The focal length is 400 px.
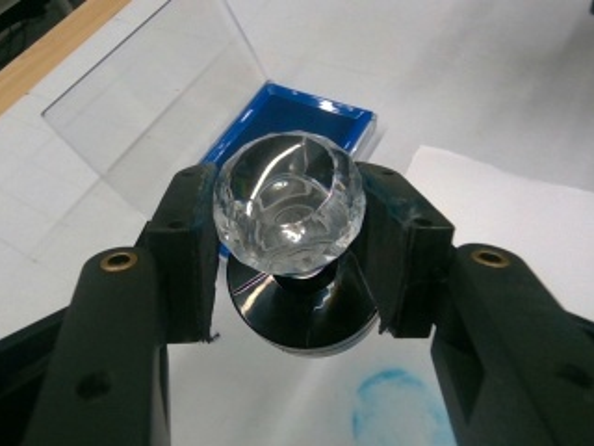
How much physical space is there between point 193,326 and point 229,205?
0.094 ft

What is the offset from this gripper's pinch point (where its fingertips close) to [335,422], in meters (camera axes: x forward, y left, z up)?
(0.080, -0.022, -0.097)

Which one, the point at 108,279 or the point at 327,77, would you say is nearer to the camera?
the point at 108,279

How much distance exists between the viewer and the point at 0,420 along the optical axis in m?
0.058

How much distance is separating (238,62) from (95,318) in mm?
261

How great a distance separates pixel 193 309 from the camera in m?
0.082

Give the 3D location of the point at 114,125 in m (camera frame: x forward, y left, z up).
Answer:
(0.221, 0.104, 0.056)

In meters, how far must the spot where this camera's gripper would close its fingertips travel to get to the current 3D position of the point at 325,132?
0.168

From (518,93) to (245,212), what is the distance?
0.266 metres

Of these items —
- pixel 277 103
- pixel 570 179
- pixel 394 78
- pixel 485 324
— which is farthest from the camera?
pixel 394 78

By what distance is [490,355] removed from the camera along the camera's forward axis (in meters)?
0.063

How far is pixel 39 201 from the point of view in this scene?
0.914 feet

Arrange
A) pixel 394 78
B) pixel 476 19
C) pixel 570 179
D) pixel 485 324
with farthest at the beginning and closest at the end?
pixel 476 19 > pixel 394 78 > pixel 570 179 > pixel 485 324

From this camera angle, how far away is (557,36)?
1.027ft

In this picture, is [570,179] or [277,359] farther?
[570,179]

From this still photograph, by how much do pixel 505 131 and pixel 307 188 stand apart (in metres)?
0.226

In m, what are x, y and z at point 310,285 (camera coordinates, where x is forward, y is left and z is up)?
(0.116, -0.004, -0.018)

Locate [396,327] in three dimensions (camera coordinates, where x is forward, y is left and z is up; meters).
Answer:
(0.089, -0.021, -0.023)

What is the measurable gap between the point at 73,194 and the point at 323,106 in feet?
0.621

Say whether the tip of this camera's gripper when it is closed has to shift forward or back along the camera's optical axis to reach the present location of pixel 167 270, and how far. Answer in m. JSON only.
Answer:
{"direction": "back", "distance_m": 0.029}

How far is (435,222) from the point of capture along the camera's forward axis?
8.3cm

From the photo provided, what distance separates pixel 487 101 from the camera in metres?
0.286

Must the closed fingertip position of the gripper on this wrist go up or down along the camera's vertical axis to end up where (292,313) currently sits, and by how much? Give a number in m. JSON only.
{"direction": "down", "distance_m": 0.031}

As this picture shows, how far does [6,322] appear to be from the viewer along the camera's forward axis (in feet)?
0.752

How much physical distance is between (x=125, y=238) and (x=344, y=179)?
7.98 inches

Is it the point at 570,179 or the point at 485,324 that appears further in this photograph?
the point at 570,179

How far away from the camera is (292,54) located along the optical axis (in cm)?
33.6
